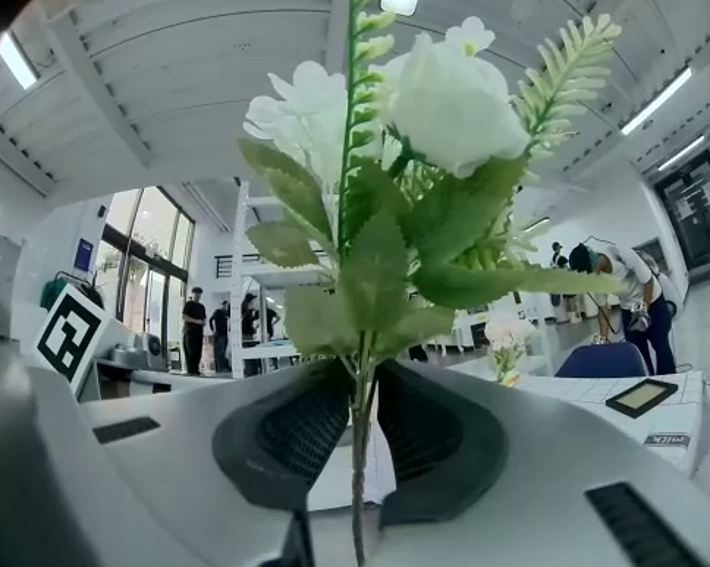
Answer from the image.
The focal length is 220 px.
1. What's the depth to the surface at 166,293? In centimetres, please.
470.6 cm, roughly.
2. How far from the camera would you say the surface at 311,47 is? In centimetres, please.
Estimated at 103.0 cm.
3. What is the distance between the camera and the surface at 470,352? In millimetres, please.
I'd estimate 4028 mm.
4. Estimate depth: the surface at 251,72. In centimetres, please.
Roughly 114.2 cm from the viewpoint.
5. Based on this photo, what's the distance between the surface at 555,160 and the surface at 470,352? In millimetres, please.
3717 mm
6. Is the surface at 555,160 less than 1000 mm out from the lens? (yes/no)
No
